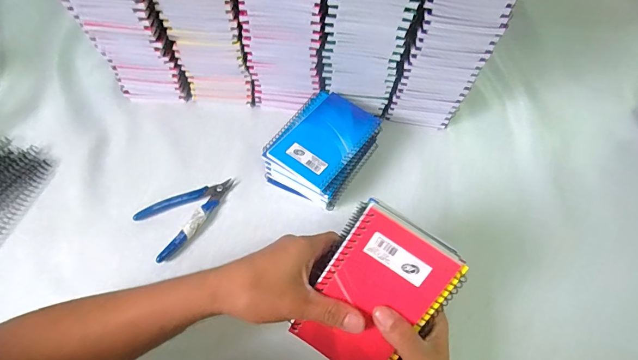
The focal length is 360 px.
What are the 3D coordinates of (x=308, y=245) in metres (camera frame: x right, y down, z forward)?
(-0.009, 0.056, 0.308)

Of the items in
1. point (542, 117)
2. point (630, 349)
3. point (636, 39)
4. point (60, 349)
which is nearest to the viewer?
point (60, 349)

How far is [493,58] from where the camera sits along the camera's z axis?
0.595 m

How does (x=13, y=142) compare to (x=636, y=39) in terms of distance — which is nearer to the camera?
(x=13, y=142)

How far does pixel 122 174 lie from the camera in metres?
0.459

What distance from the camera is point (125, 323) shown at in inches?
10.97

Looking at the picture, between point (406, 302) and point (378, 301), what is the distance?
22mm

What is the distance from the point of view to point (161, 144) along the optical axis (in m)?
0.492

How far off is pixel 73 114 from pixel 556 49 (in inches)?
30.86

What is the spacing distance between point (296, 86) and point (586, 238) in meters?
0.422

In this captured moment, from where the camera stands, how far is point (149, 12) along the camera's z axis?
403mm

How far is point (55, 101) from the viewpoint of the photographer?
0.515 metres

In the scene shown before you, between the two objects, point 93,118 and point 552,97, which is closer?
point 93,118

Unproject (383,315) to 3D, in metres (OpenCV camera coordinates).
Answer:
(0.050, 0.106, 0.281)

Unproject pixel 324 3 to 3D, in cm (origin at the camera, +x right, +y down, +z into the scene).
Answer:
(0.5, -18.5, 37.8)

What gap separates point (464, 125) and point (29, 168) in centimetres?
59.2

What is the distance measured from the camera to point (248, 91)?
51.2 centimetres

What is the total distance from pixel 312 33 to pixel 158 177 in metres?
0.261

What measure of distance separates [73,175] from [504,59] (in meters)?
0.666

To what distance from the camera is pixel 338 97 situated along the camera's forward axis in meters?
0.479

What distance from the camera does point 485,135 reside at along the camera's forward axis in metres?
0.519

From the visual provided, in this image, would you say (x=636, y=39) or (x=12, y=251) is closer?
(x=12, y=251)

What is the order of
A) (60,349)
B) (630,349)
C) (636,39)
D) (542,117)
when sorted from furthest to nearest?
(636,39) > (542,117) > (630,349) > (60,349)
